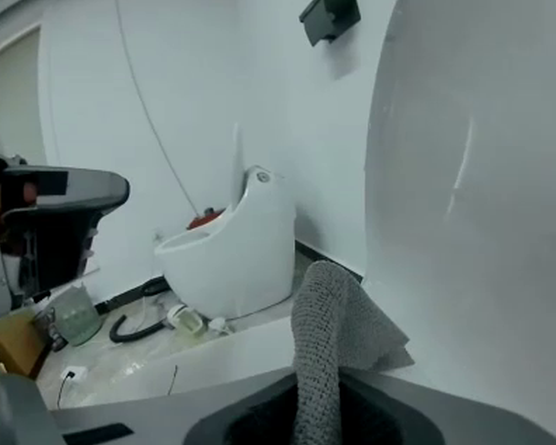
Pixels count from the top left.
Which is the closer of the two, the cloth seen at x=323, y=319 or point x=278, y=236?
Of the cloth seen at x=323, y=319 and point x=278, y=236, the one in front from the camera's view is the cloth seen at x=323, y=319.
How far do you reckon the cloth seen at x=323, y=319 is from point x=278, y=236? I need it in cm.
As the crow flies, the cloth seen at x=323, y=319 to point x=278, y=236 is 81.9 centimetres.
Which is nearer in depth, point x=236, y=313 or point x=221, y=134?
In the depth comparison of point x=236, y=313 and point x=221, y=134, the closer one is point x=236, y=313.
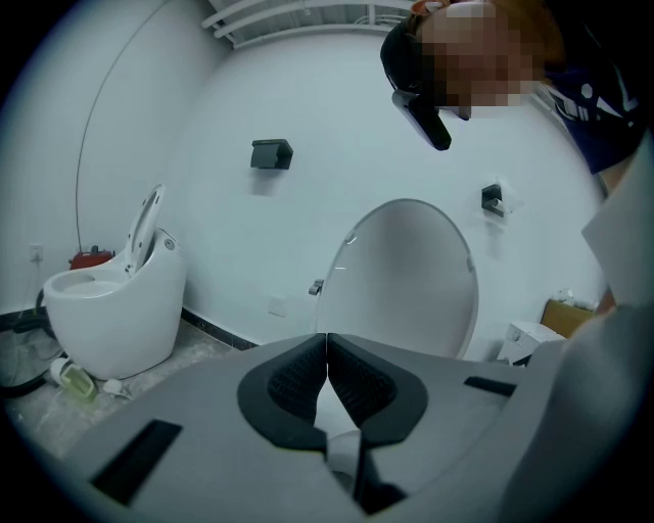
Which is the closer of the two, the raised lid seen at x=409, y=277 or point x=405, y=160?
Of the raised lid seen at x=409, y=277 and point x=405, y=160, the one in front from the camera's view is the raised lid seen at x=409, y=277.
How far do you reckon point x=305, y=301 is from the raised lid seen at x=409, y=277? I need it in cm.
As the crow flies, point x=305, y=301 to the raised lid seen at x=409, y=277 is 50.5 centimetres.
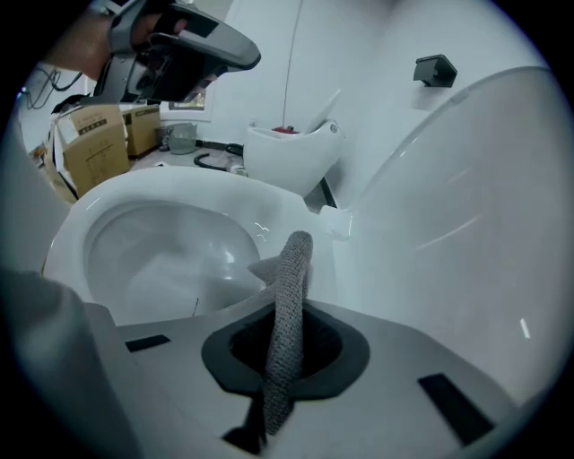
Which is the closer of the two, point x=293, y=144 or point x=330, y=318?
Of point x=293, y=144 and point x=330, y=318, the one in front from the camera's view is point x=330, y=318.
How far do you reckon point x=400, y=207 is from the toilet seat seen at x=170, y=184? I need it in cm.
As the crow flies, point x=400, y=207 to the toilet seat seen at x=170, y=184 is 37.2 centimetres.
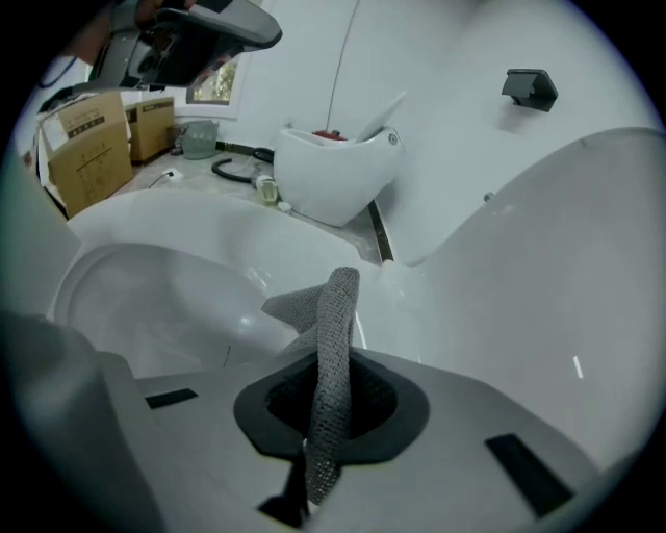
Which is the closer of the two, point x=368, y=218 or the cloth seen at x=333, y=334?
Of point x=368, y=218 and the cloth seen at x=333, y=334, the one in front from the camera's view is the cloth seen at x=333, y=334.
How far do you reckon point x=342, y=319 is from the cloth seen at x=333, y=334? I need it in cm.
As the crow flies, point x=342, y=319 to the cloth seen at x=333, y=334 is 1.1 centimetres.
